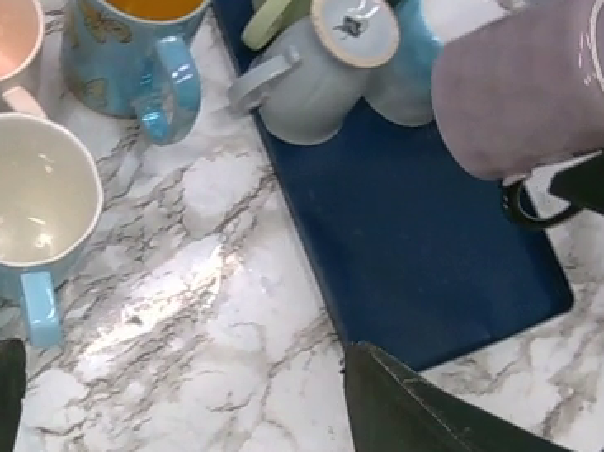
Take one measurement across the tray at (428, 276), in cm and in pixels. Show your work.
Physical size ~ 20.4 cm
Edges: (378, 116), (469, 351)
Size in pixels = sqrt((469 - 378)**2 + (351 - 116)**2) = 252 px
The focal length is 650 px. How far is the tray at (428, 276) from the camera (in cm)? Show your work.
Distance from the camera = focal length * physical size / size in pixels = 650 * 20.4 / 252 = 52.6 cm
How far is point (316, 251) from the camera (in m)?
0.482
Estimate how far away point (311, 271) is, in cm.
48.1
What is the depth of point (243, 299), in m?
0.460
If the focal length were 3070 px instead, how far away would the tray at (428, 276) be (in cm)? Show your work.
Distance from the camera = focal length * physical size / size in pixels = 3070 * 20.4 / 252 = 248.5 cm
